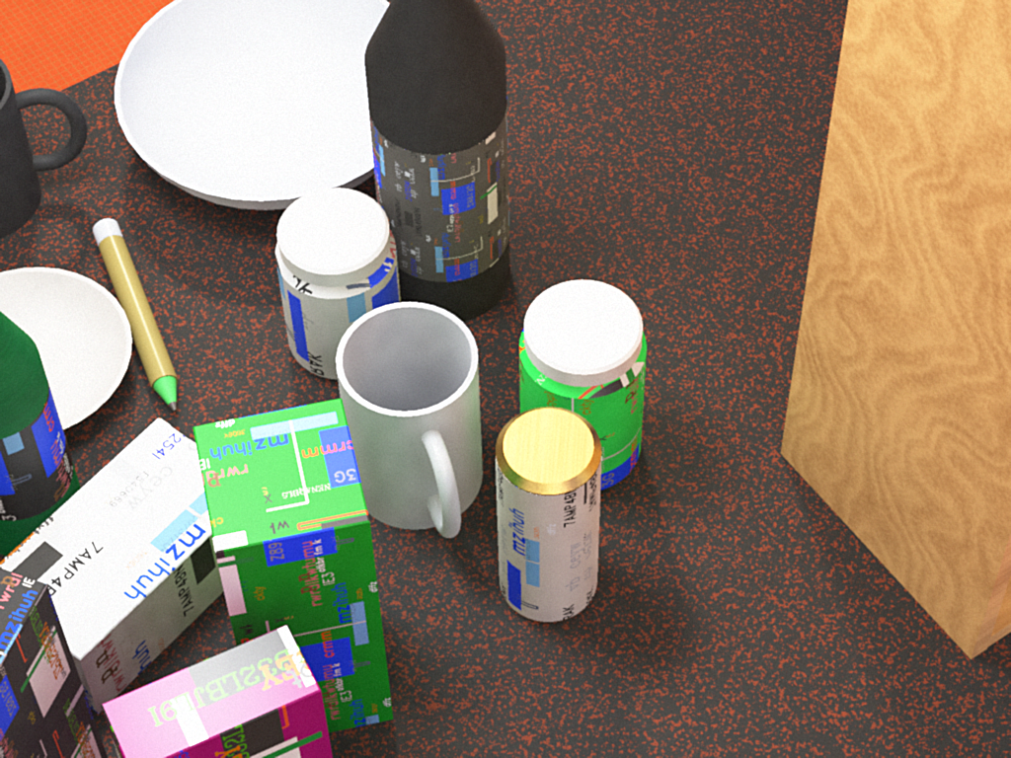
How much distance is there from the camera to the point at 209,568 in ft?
3.944

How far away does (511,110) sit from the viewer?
4.712 feet

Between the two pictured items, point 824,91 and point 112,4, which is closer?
point 824,91

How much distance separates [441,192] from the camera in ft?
4.070

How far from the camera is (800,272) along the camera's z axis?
135.5cm

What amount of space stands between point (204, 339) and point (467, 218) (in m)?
0.183

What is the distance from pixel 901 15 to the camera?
0.961 m

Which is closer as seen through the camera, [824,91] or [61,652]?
[61,652]

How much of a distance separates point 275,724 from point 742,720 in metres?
0.279

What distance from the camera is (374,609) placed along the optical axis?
108.9 cm

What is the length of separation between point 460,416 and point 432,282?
14.3 cm

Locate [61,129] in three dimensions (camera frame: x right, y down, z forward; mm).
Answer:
(-281, -158, 1432)

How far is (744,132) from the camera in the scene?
1.422 m

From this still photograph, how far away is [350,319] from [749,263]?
0.256 metres

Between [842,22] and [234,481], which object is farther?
[842,22]

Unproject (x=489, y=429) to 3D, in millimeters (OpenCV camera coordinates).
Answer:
(-9, 29, 1291)

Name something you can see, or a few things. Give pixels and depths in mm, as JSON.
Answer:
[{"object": "mug", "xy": [420, 443], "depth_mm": 1185}, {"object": "jar", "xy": [333, 270], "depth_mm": 1231}]

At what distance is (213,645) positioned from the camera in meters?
1.211
